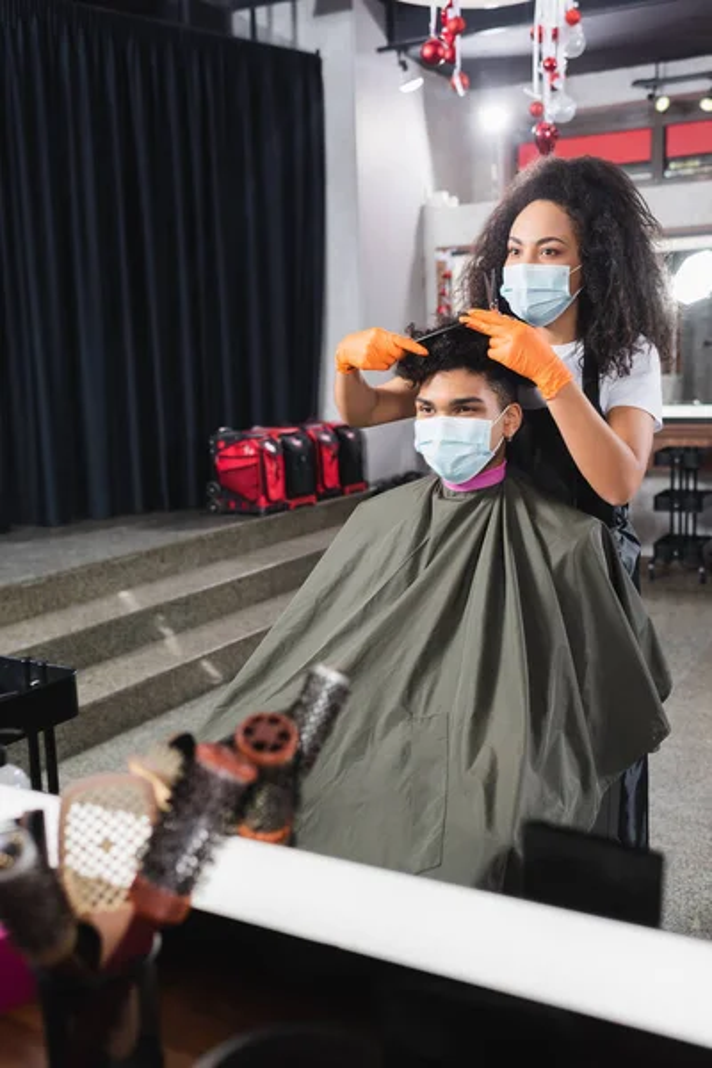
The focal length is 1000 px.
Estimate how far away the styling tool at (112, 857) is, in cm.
63.8
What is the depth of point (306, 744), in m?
0.66
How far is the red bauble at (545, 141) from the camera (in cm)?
303.7
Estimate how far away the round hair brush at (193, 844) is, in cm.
61.2
